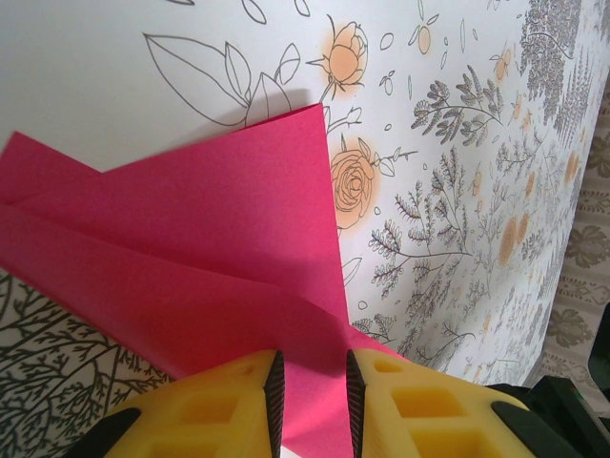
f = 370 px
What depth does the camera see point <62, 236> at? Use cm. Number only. 6.1
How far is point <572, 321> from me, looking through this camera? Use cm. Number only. 59.2
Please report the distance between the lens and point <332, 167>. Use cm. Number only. 11.3
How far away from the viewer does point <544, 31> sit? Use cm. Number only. 24.6
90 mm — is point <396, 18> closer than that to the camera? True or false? False
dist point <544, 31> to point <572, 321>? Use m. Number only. 0.519
